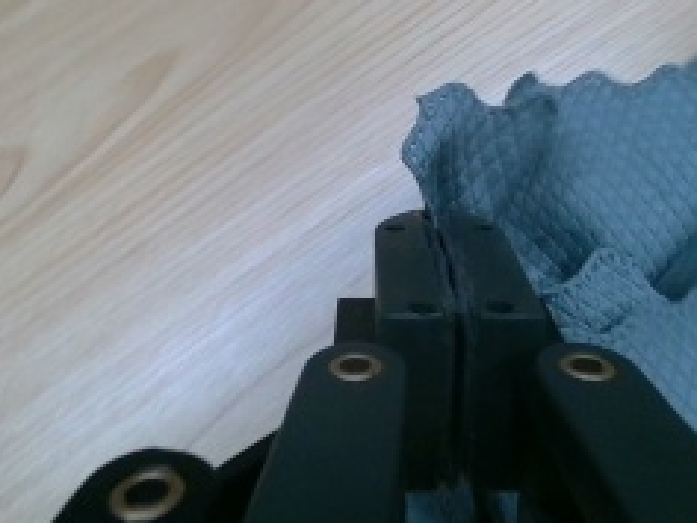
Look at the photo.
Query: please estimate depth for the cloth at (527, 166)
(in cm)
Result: 13.1 cm
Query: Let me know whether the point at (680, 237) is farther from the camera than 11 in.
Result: No
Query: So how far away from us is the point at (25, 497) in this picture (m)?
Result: 0.146 m
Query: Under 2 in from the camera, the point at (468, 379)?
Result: No
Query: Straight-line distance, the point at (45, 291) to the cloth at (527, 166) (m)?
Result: 0.121 m
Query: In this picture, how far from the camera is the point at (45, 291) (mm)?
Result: 164 mm
